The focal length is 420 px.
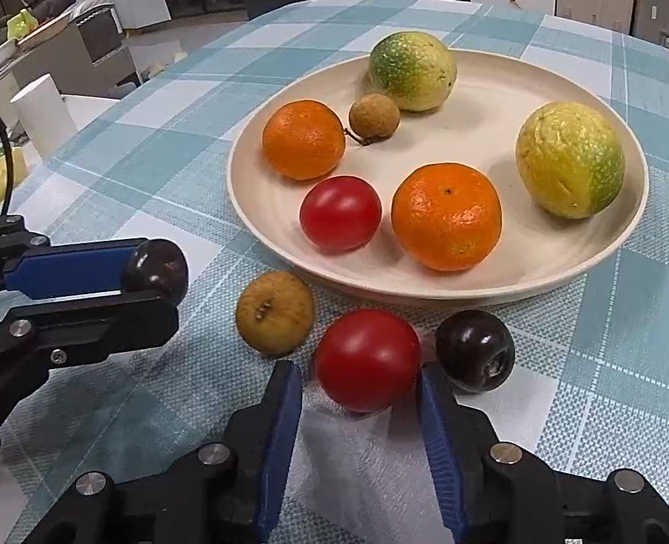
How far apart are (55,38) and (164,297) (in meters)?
1.352

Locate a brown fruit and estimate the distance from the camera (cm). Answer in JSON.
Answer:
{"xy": [275, 312], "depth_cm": 14.2}

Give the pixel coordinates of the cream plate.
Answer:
(597, 252)

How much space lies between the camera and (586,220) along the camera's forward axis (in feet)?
0.556

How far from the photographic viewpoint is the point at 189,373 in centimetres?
16.3

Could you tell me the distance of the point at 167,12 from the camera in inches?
99.42

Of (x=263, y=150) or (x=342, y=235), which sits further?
(x=263, y=150)

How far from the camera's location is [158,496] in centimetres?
6.9

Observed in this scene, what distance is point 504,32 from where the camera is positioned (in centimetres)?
34.3

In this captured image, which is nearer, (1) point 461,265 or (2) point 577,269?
(2) point 577,269

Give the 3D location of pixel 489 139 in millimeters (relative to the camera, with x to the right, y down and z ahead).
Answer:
(89, -77, 222)

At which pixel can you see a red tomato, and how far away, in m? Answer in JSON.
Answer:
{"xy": [367, 358], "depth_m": 0.119}

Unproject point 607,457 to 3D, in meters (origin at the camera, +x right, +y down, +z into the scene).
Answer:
(0.093, 0.064, 0.111)

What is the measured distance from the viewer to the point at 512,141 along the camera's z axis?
0.719 ft

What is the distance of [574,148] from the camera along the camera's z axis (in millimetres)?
143

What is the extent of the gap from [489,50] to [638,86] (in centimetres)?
13.9

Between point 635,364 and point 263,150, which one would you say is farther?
point 263,150

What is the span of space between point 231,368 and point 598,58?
0.396 meters

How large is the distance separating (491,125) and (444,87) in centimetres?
3.7

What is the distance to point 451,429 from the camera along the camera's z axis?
0.087m
